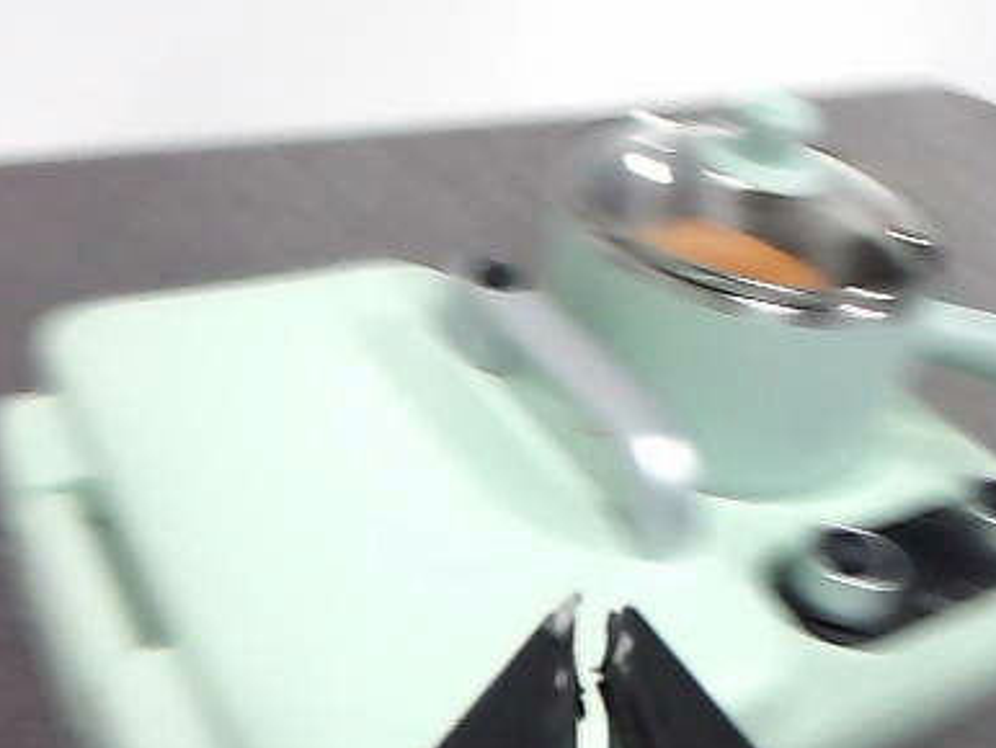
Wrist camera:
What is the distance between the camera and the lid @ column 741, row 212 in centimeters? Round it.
46 cm
